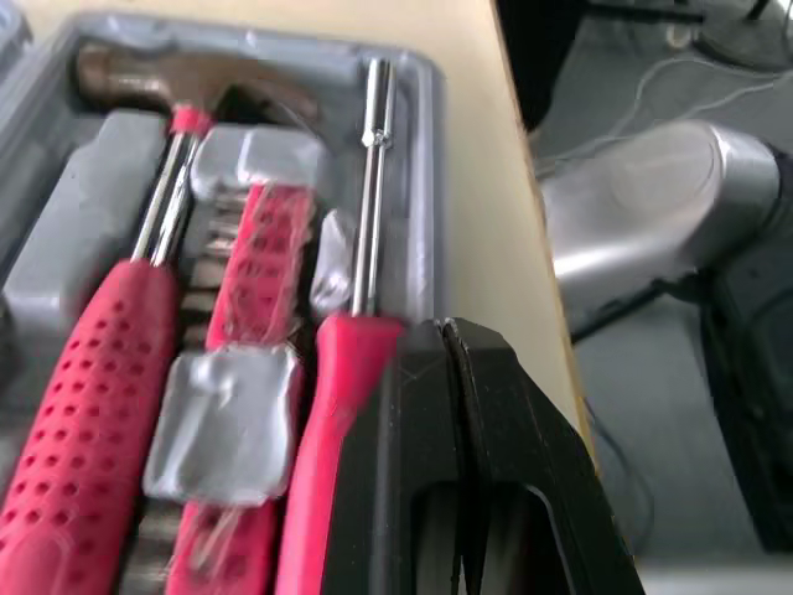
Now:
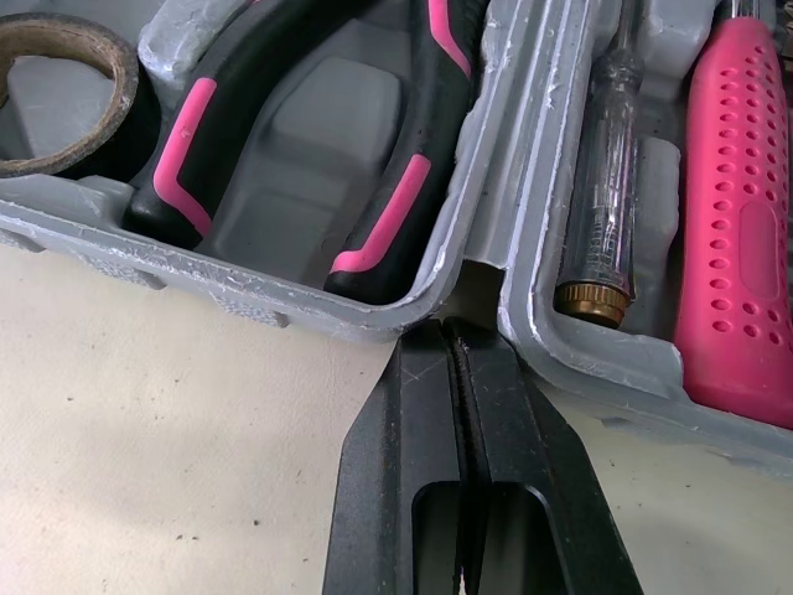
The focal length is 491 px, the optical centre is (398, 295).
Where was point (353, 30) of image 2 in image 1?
out of view
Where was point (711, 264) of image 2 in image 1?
out of view
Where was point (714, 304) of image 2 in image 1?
out of view
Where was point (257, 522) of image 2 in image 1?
out of view
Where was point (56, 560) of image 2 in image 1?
out of view
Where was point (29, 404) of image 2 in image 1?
out of view
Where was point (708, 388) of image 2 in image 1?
out of view
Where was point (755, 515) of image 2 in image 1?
out of view
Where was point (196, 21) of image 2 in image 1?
out of view
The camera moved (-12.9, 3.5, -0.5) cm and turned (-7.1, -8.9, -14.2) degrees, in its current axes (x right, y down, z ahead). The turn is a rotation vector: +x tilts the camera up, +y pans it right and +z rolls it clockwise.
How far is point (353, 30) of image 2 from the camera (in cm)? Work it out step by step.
Same point in image 1: out of view, so can't triangulate
Estimated depth: about 11.9 cm
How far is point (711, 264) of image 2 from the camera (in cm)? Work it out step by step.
Same point in image 1: out of view, so can't triangulate
Estimated depth: about 9.7 cm
